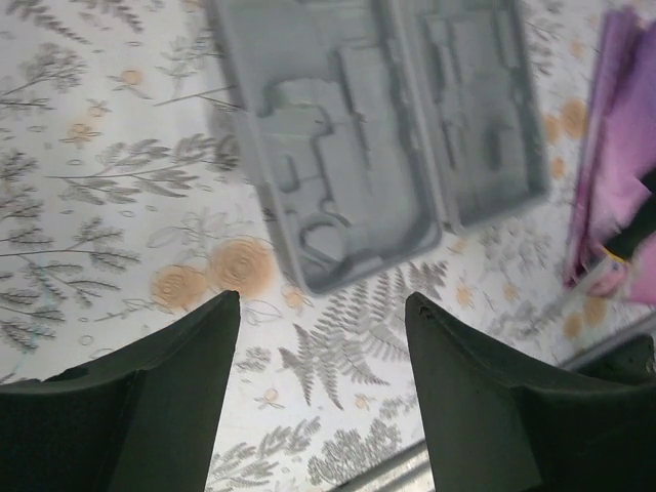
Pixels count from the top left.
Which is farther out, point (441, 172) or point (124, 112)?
point (441, 172)
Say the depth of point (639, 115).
40.4 centimeters
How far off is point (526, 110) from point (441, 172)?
10.9 centimeters
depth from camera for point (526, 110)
34.1 centimeters
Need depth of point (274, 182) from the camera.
25.2 centimeters
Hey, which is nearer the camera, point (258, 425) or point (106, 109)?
point (106, 109)
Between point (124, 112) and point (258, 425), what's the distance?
21.4 centimeters
